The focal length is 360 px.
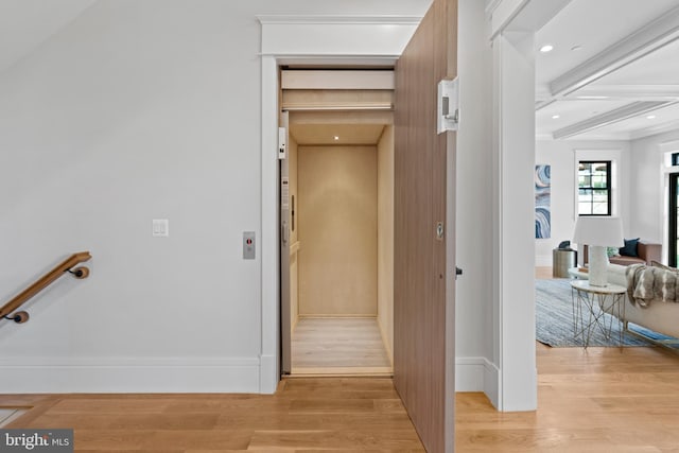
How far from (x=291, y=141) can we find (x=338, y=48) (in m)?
1.63

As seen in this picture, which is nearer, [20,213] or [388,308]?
[20,213]

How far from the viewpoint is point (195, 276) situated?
2.30 m

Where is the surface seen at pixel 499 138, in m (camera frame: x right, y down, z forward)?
(0.92, -0.51, 2.10)

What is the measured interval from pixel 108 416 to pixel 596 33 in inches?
175

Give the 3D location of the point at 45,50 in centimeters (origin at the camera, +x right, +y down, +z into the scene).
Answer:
(-182, -109, 224)

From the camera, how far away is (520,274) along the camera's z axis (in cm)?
210

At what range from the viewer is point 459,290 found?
2.28 m

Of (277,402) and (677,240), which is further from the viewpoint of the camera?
(677,240)

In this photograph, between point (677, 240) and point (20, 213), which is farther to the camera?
point (677, 240)

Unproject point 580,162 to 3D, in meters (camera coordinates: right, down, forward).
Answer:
(4.93, -1.30, 7.40)

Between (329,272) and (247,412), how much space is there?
2.38 meters

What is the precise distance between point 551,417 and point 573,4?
106 inches

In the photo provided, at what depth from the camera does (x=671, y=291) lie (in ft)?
9.29

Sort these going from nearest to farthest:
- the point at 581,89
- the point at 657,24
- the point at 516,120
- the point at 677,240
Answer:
the point at 516,120, the point at 657,24, the point at 581,89, the point at 677,240

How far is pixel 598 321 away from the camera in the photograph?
3.73m

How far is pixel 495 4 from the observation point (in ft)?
6.91

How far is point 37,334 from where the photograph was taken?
2289mm

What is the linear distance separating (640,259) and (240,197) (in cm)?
664

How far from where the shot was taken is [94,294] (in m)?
2.29

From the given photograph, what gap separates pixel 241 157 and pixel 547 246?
23.2 feet

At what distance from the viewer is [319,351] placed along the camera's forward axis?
10.1 ft

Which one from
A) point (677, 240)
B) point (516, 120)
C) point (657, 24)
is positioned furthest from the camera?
point (677, 240)
